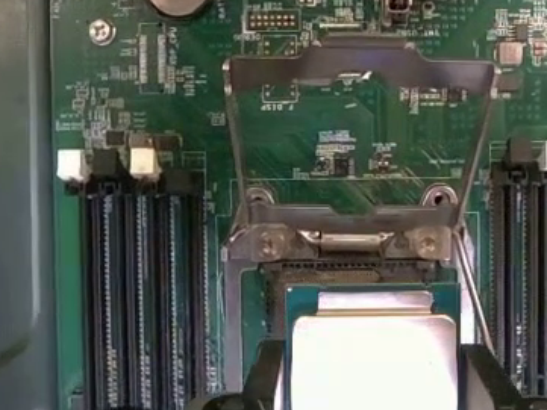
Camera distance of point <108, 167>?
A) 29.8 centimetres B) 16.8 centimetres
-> B)
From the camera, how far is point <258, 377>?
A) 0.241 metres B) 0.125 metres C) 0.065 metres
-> B)
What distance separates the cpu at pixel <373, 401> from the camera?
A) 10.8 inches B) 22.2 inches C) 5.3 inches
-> C)
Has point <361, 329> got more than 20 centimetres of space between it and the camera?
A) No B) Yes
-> A)
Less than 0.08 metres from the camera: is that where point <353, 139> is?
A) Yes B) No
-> B)
